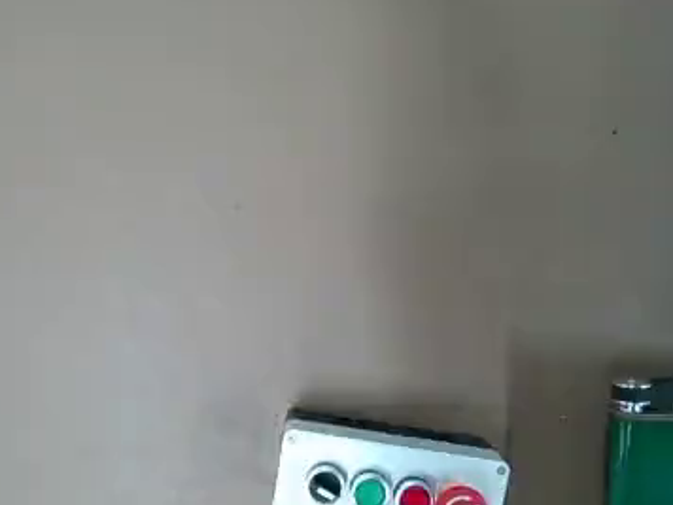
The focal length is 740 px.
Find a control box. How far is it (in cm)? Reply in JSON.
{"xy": [352, 475], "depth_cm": 54.5}
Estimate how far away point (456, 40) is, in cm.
56.0
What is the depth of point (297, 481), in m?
0.546
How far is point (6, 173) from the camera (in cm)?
58.0
